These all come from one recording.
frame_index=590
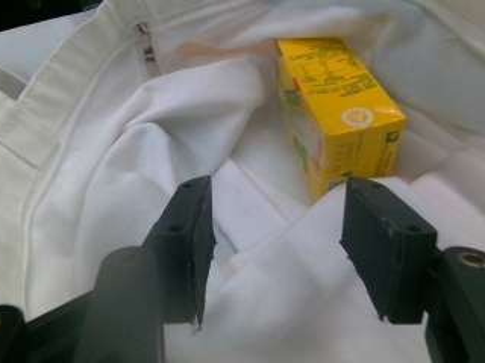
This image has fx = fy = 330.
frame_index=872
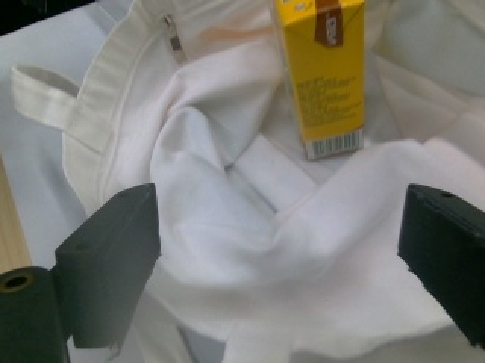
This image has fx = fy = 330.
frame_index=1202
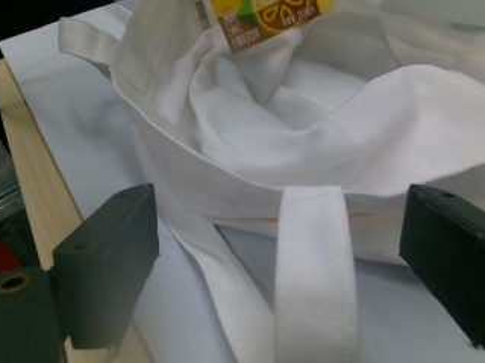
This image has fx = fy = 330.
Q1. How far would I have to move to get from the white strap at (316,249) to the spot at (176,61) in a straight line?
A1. 8.5 inches.

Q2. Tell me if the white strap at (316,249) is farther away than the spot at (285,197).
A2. No.

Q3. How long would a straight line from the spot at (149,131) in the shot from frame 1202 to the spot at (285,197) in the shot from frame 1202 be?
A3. 3.3 inches.

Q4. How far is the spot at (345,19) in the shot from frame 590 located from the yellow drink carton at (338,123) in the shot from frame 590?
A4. 2.8 inches.

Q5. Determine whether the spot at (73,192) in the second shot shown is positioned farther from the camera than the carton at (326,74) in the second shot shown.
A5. Yes.

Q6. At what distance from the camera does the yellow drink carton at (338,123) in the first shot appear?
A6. 6.2 inches.

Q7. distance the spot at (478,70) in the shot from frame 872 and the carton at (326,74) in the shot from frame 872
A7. 3.3 inches.

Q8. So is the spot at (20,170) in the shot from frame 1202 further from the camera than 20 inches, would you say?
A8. No.

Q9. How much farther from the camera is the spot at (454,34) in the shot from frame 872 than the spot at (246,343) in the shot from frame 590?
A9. 2.4 inches.

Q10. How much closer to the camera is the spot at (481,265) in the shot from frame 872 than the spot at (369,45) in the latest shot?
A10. 9.5 inches.

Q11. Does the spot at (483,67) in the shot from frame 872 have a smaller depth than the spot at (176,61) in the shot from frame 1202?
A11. Yes.

